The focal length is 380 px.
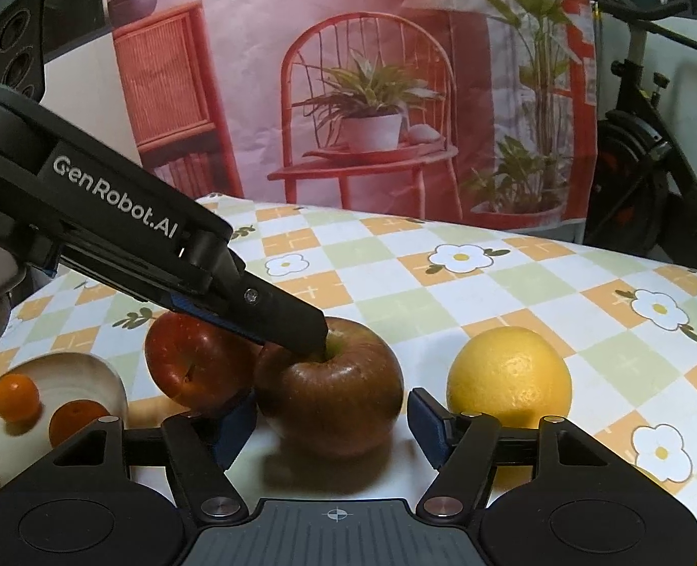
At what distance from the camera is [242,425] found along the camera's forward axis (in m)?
0.113

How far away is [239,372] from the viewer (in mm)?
173

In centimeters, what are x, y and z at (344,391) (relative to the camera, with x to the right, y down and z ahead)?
(-0.1, 3.5, 12.0)

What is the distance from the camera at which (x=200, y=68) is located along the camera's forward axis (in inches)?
25.63

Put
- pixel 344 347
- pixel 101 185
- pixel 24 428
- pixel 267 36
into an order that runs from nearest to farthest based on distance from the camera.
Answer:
pixel 101 185
pixel 344 347
pixel 24 428
pixel 267 36

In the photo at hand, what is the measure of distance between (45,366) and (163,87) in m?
0.668

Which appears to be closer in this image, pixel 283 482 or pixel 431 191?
pixel 283 482

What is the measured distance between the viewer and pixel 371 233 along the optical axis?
383 millimetres

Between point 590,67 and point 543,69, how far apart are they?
194mm

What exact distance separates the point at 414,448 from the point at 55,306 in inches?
15.75

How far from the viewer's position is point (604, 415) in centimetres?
15.7

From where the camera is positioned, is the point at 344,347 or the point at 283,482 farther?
the point at 283,482

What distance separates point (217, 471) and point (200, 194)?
0.810 m

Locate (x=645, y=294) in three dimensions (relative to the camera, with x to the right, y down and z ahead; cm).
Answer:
(24.4, 0.4, 24.0)

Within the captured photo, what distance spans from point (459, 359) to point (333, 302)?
0.136 meters

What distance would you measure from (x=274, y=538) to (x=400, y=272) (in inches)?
10.71

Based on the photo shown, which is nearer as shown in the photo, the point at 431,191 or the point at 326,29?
the point at 326,29

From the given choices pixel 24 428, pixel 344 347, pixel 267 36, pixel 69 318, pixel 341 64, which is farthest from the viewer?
pixel 341 64

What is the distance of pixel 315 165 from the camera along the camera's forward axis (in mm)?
825

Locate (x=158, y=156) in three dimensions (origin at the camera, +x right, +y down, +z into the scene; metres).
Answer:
(-0.407, -0.282, 0.715)

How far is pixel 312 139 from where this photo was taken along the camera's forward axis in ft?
2.598

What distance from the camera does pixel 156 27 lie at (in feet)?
1.900

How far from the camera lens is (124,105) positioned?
2.865 ft
